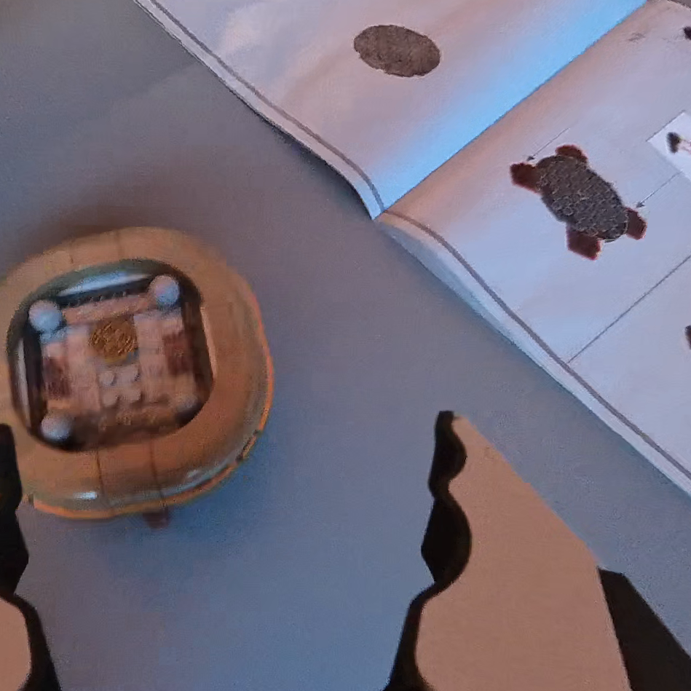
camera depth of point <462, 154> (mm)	296
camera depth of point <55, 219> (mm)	260
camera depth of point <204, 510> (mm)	208
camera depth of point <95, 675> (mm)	174
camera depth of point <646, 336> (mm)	262
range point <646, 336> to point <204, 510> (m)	0.185
